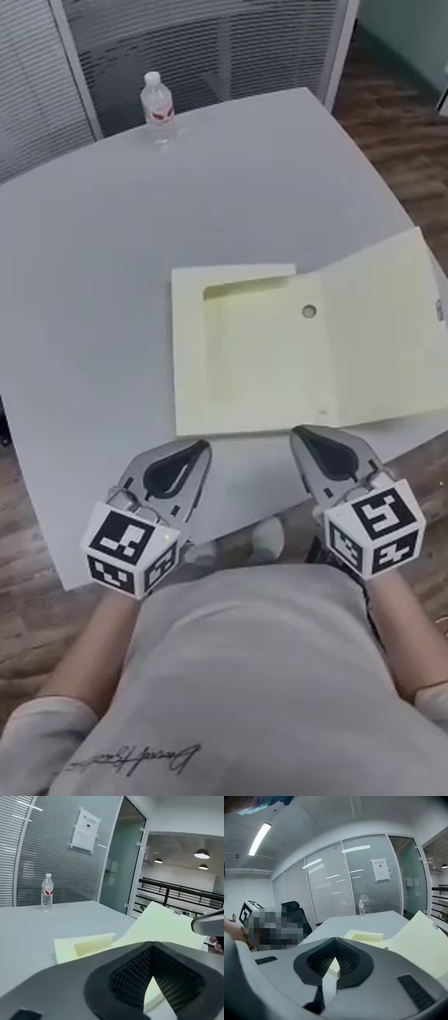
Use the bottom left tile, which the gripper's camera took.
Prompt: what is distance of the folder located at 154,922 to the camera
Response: About 52.6 centimetres.

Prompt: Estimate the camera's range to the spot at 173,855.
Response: About 408.9 centimetres.

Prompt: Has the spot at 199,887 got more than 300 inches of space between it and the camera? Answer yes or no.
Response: No.

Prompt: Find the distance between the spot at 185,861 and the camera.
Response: About 382.8 centimetres.

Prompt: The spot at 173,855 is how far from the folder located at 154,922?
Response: About 477.9 centimetres.

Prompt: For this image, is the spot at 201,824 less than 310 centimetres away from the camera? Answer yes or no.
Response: Yes.

